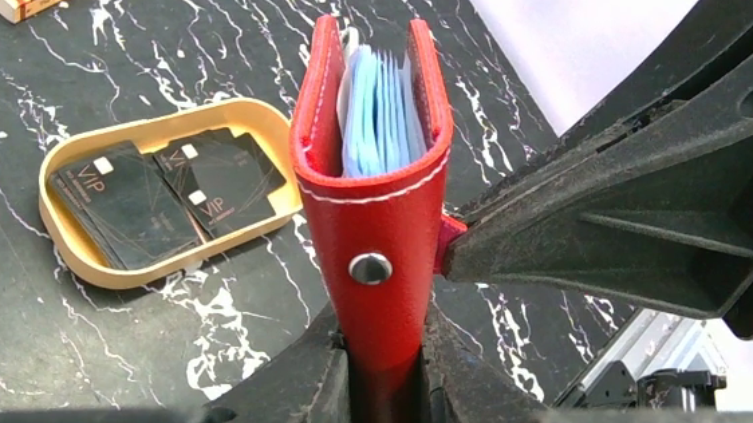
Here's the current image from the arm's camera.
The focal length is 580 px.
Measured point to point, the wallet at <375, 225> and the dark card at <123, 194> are 36 cm apart.
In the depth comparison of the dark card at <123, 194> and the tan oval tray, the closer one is the dark card.
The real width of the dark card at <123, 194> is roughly 5 cm.
